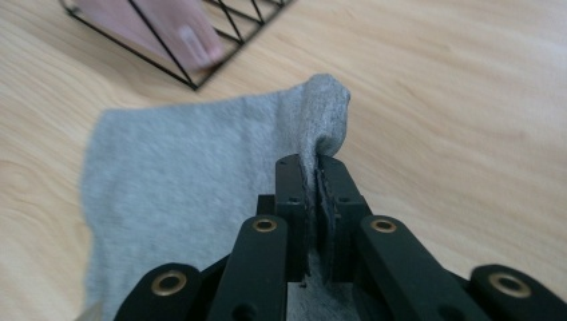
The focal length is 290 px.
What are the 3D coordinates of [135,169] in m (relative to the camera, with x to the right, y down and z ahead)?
(-0.104, 0.006, 0.205)

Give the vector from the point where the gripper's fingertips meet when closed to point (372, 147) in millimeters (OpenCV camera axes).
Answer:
(54, -15, 93)

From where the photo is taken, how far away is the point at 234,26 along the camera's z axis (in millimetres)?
256

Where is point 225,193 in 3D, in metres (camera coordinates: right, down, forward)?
(-0.038, 0.022, 0.194)

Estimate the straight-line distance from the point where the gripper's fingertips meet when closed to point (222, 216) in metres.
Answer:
0.093

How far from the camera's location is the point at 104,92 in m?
0.246

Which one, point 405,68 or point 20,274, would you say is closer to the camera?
point 20,274

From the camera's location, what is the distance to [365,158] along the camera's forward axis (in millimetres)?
202

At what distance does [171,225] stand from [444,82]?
0.753ft

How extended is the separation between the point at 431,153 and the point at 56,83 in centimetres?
31.5

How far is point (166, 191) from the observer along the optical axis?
19.7 cm

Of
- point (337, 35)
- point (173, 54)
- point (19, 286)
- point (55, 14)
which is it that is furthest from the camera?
point (55, 14)

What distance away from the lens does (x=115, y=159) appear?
20.7cm

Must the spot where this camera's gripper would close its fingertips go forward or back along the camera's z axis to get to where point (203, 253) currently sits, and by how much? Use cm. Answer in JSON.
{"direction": "forward", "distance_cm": 6.4}

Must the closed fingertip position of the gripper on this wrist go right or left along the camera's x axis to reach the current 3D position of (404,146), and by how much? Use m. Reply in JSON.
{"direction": "right", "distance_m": 0.077}

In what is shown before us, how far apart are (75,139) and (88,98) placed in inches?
1.62

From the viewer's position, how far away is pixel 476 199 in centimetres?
18.5

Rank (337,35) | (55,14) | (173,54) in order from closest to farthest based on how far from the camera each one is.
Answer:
1. (173,54)
2. (337,35)
3. (55,14)

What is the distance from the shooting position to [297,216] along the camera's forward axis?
0.077 metres

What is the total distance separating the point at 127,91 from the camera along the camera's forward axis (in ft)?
0.803

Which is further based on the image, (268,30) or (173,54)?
(268,30)

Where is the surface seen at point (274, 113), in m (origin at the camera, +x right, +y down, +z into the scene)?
(-0.006, -0.035, 0.216)

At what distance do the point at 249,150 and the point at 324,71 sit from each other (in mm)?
96

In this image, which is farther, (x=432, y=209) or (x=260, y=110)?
(x=260, y=110)

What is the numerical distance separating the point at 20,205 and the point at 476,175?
315 millimetres

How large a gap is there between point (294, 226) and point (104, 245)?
6.27 inches

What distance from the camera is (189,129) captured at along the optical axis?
0.716 ft
